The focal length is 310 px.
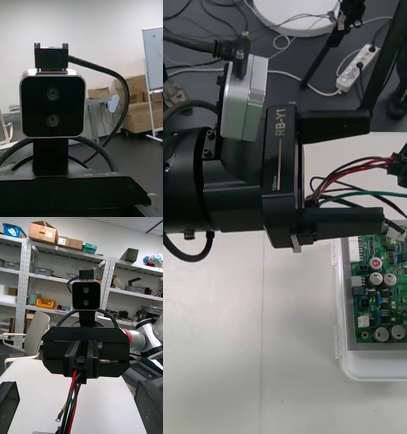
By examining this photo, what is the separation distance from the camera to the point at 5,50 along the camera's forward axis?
15.477 feet

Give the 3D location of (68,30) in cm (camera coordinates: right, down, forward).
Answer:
(-20.5, -120.8, 489.3)

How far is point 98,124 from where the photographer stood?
16.456 feet

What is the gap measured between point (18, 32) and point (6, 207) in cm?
483.8

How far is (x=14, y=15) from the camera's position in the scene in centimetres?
474.9

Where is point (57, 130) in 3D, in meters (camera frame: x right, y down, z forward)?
(-0.016, 0.015, 0.201)

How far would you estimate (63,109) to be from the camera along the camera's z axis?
19.8cm

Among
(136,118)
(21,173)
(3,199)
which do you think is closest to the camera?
(3,199)

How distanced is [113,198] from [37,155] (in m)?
0.064

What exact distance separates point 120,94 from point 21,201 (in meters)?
4.860

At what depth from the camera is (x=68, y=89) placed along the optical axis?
0.639 ft

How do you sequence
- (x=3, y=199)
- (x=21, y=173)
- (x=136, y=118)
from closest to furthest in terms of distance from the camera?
(x=3, y=199) → (x=21, y=173) → (x=136, y=118)

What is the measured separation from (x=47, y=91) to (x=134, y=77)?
483.2cm

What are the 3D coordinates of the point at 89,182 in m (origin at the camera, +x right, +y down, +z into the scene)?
(0.005, 0.044, 0.178)

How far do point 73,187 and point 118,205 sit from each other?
1.16 inches

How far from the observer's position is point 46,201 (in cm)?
17.3

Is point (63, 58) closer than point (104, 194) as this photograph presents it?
No

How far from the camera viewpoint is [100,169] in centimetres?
380.0

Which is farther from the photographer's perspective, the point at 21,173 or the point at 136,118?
the point at 136,118

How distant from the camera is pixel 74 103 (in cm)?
19.8

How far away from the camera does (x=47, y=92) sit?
19.3 centimetres

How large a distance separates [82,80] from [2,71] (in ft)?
15.415
